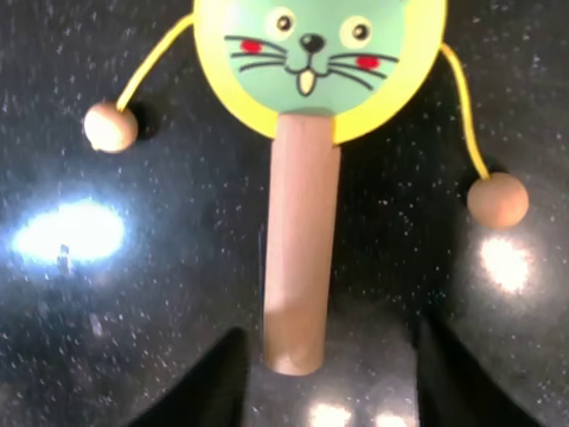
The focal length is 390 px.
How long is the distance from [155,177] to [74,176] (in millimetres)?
25

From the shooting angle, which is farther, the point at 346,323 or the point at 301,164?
the point at 346,323

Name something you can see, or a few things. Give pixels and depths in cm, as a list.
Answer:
- rattle drum [318,48]: 7.6 cm

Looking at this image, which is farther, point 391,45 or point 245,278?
point 245,278

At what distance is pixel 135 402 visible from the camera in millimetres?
129

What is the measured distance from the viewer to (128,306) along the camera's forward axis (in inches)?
4.68

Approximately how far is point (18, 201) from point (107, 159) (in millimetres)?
34

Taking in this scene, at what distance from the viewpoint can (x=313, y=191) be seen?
7.9 cm

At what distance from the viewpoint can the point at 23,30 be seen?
0.102 meters

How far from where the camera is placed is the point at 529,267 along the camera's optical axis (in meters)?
0.088

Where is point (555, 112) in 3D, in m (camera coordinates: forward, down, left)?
(0.078, -0.021, -0.057)

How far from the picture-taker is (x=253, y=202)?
101 mm

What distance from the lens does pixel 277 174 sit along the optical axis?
0.265 ft

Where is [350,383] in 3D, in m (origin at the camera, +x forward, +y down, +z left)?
(0.108, 0.048, -0.019)

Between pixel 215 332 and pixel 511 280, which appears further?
pixel 215 332

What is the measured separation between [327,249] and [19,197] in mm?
94

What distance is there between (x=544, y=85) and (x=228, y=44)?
0.066 metres

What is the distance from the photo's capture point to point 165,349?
12.0 centimetres
